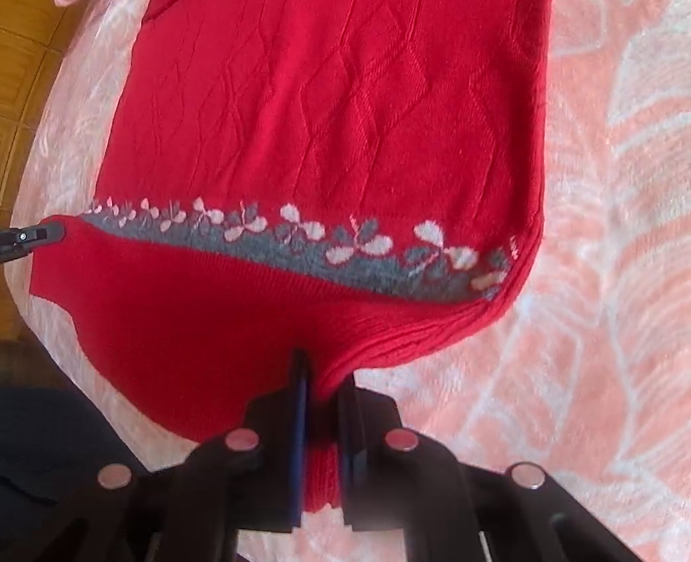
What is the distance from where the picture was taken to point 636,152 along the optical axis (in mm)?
127

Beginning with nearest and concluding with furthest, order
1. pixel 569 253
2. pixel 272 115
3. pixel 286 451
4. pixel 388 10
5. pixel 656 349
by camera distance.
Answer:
1. pixel 286 451
2. pixel 656 349
3. pixel 569 253
4. pixel 388 10
5. pixel 272 115

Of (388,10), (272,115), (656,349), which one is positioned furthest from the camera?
(272,115)

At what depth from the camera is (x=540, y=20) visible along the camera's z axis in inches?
5.69

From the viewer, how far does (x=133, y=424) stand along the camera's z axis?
0.270 meters

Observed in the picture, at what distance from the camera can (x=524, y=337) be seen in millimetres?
147

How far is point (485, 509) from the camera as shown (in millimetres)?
70

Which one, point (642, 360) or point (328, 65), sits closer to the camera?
point (642, 360)

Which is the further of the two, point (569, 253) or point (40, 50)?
point (40, 50)

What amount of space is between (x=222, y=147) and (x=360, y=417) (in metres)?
0.217

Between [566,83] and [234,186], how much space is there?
192 mm

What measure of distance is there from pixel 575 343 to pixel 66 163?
58.7 cm

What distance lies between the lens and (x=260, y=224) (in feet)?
0.734

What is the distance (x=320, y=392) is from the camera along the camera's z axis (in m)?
0.106

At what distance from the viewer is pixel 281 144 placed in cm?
22.2

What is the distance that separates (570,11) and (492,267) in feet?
0.435

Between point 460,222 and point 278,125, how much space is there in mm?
126

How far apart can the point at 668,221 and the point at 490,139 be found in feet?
0.270

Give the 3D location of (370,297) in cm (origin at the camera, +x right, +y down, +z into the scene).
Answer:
(1.1, 0.7, 18.1)

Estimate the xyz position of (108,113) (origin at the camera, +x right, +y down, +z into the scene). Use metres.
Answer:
(-0.272, -0.192, 0.387)

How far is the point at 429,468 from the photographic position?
2.79 inches

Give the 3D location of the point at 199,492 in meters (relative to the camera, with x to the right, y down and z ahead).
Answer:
(-0.026, 0.039, 0.064)

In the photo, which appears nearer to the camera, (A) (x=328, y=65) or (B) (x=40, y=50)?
(A) (x=328, y=65)
